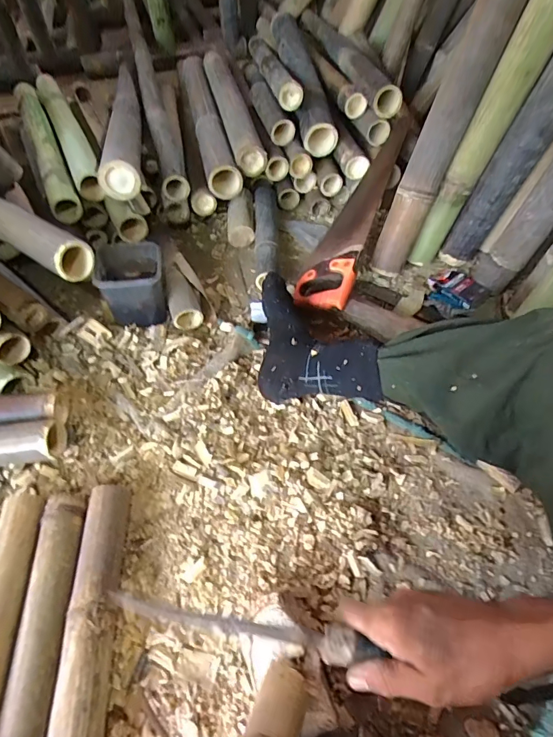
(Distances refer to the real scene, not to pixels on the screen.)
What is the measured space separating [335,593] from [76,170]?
3.000 ft

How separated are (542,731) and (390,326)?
21.23 inches

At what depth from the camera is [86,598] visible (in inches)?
19.29

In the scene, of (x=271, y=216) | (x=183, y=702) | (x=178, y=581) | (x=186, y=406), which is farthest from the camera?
(x=271, y=216)

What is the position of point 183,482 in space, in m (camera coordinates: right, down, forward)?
(-0.135, 0.165, 0.621)

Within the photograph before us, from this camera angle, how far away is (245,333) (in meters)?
0.768

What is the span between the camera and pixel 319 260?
0.854 metres

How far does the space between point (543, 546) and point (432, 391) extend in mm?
263

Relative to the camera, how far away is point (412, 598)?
34.9 cm

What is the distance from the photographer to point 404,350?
1.879 feet

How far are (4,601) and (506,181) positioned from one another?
0.960 metres

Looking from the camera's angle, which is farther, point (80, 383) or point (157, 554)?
point (80, 383)

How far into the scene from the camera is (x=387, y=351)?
0.595m

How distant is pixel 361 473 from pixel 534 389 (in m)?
0.255

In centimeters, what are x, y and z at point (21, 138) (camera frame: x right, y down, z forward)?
(-66.5, -59.9, 111.8)

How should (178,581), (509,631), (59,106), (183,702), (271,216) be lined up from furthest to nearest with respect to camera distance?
(59,106) > (271,216) > (178,581) > (183,702) > (509,631)

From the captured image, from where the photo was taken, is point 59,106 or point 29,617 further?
point 59,106

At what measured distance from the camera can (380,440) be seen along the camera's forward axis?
668 mm

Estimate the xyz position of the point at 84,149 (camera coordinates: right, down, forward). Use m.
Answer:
(-0.419, -0.478, 0.937)

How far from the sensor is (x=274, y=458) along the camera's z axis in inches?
25.42

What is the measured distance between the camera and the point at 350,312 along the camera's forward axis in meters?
0.775

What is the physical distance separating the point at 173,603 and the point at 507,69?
93.4 cm
